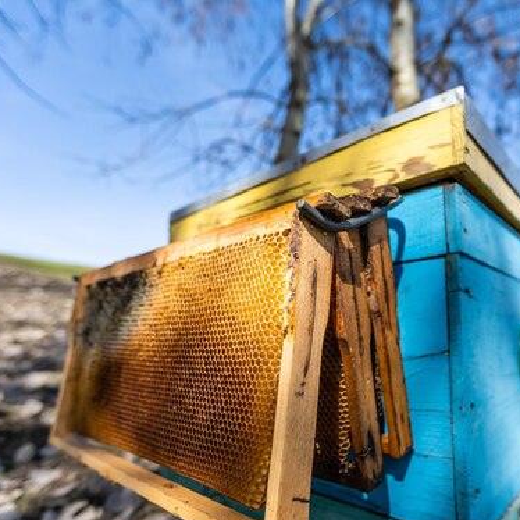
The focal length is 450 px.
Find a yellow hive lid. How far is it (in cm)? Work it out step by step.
Location: (390, 163)
Edges: (170, 216), (509, 160)
Apparent size = √((509 - 170)² + (216 - 160)²) = 344 px
True size ≈ 49.5 cm
Distance = focal length · true size / apparent size = 450 · 49.5 / 344 = 64.8 cm
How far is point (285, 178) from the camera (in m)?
0.754
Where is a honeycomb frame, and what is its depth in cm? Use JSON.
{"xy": [287, 399], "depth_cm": 43.4}
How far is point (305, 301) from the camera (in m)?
0.455
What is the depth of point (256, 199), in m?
0.799
